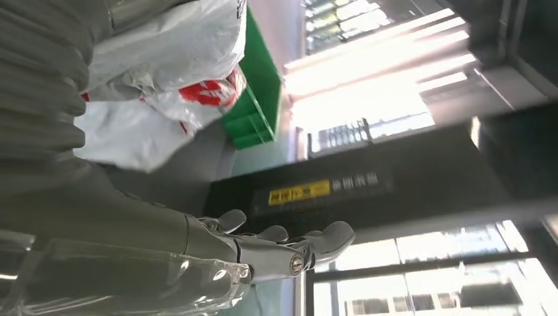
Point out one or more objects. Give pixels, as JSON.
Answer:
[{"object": "package", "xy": [157, 72]}]

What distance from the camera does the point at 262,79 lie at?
82.1 cm

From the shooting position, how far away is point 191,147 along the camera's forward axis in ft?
1.568
